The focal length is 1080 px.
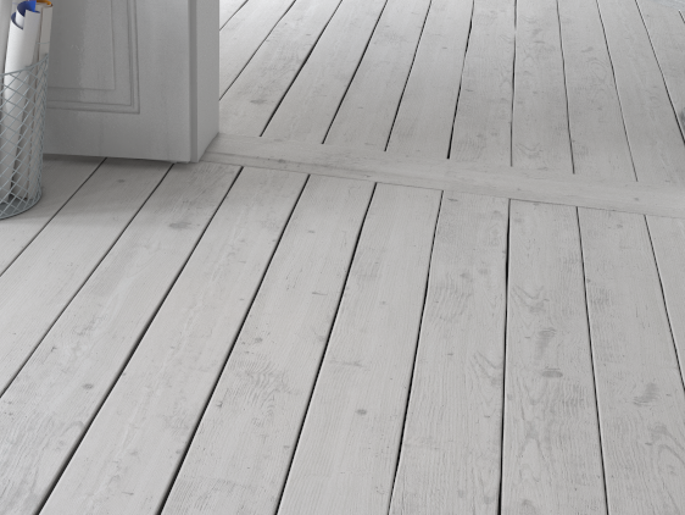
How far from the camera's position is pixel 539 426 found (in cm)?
190

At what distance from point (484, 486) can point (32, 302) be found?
0.99 m

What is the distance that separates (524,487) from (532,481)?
22mm

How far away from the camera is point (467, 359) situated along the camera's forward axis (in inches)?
82.1

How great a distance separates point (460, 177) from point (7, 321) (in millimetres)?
1251

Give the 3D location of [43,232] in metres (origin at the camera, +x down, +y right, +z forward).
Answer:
(-0.06, -0.67, 2.44)

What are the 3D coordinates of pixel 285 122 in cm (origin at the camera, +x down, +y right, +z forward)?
(-39, -16, 313)

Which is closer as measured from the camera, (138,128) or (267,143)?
(138,128)

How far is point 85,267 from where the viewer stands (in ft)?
7.59

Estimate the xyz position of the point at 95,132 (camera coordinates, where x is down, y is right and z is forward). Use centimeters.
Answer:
(-31, -62, 274)

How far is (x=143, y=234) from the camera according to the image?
246cm

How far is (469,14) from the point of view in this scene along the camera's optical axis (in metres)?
4.29

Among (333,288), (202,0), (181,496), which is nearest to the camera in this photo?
(181,496)

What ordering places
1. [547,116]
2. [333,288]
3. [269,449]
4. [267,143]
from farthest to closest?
[547,116] > [267,143] > [333,288] > [269,449]

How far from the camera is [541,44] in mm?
3998

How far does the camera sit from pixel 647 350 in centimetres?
215

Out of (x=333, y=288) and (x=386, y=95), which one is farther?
(x=386, y=95)

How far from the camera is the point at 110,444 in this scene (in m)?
1.80

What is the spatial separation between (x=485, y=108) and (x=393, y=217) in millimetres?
877

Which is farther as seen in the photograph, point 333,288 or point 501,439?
point 333,288

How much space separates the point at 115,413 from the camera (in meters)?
1.87

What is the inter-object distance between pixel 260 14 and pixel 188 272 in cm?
200

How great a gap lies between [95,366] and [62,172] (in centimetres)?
88
